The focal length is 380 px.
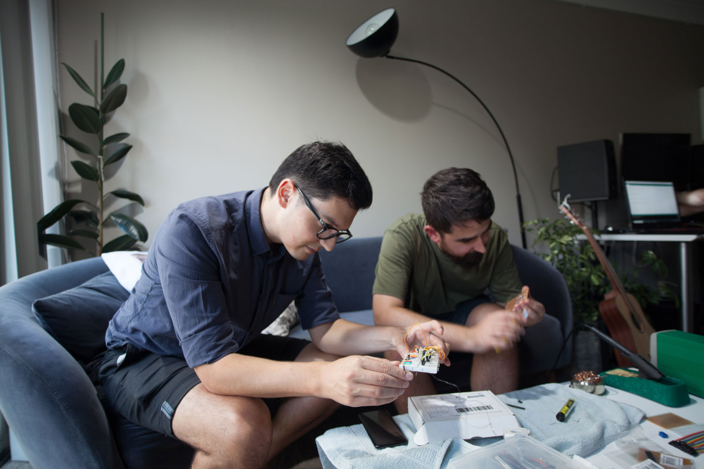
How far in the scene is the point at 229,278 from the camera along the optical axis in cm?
106

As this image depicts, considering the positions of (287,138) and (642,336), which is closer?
(642,336)

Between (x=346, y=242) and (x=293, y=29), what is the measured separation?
146 cm

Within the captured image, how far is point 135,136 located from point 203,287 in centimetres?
172

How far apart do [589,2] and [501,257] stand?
305 cm

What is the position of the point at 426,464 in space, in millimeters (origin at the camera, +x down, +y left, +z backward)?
(495, -159, -808)

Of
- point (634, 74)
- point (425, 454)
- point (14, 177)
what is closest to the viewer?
point (425, 454)

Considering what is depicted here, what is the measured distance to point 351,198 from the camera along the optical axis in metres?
1.02

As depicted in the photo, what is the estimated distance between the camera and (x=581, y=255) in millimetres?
2285

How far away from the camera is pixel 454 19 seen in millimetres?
2922

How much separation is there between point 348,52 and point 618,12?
278 cm

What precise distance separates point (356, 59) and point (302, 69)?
1.35 ft

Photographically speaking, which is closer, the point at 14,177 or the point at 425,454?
the point at 425,454

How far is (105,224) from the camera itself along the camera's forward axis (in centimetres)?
218

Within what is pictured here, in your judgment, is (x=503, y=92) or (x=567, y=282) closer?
(x=567, y=282)

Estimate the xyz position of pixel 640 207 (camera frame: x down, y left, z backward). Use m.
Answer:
(-0.21, -2.16, -2.82)

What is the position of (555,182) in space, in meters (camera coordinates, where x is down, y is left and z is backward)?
(-0.45, -1.76, -3.26)

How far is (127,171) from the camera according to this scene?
2199mm

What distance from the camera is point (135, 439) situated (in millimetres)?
1008

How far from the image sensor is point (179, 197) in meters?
2.29

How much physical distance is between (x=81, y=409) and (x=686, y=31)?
555 centimetres

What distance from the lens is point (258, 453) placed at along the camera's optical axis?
94cm

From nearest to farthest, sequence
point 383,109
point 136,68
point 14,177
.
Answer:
1. point 14,177
2. point 136,68
3. point 383,109
